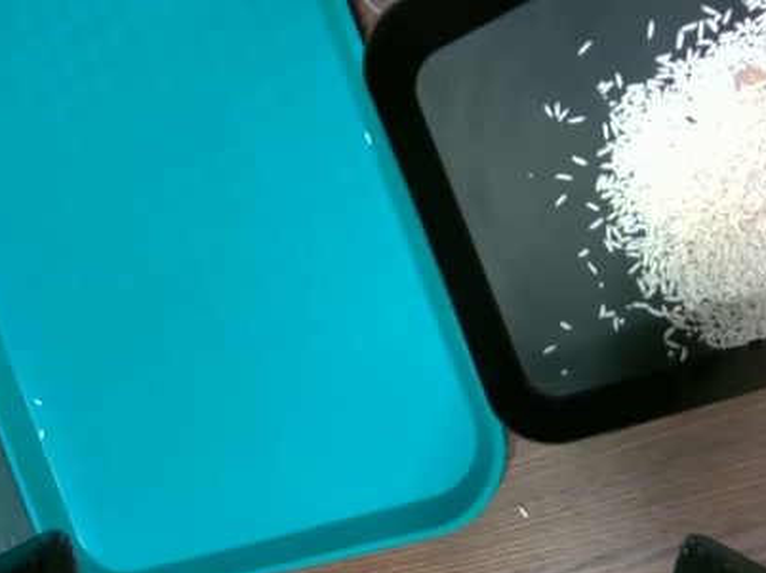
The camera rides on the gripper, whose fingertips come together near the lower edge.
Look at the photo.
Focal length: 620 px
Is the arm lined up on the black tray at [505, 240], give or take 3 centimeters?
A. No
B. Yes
A. No
